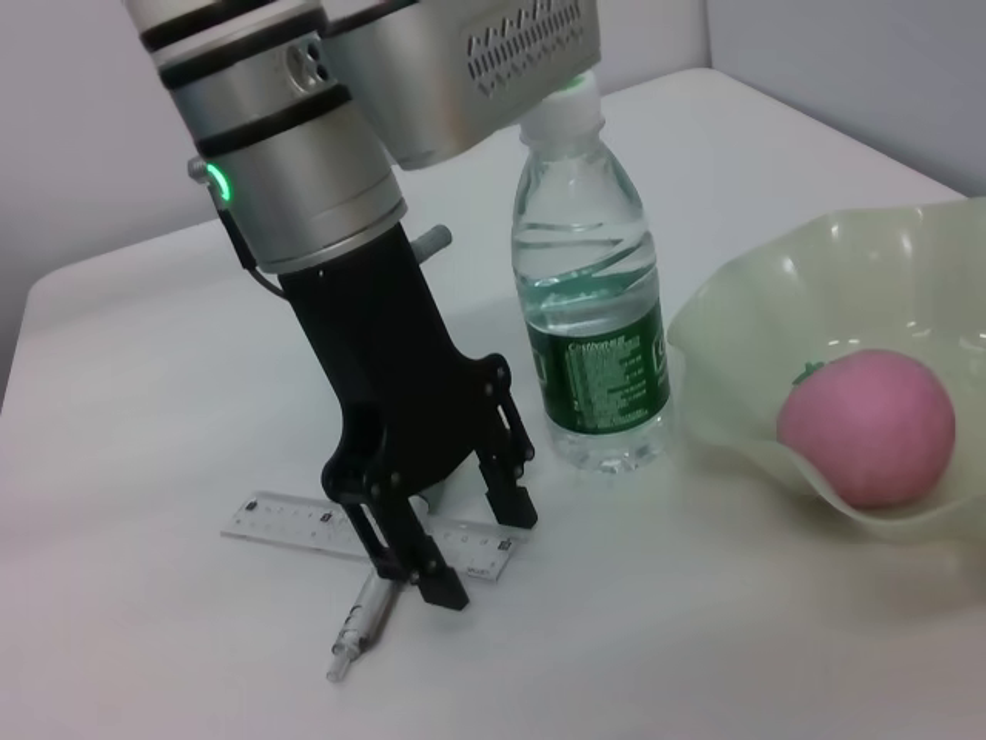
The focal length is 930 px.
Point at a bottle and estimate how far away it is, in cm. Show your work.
Pixel: (593, 324)
Opposite edges: (518, 290), (655, 259)
Size in the image = sqrt((655 - 518)^2 + (290 - 259)^2) = 140 px
Actual size ≈ 5.8 cm
Depth = focal length * actual size / size in the image = 930 * 5.8 / 140 = 38.5 cm
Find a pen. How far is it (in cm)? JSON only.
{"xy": [358, 632], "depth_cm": 37.5}
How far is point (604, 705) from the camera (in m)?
0.338
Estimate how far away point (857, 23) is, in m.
0.623
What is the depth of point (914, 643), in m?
0.333
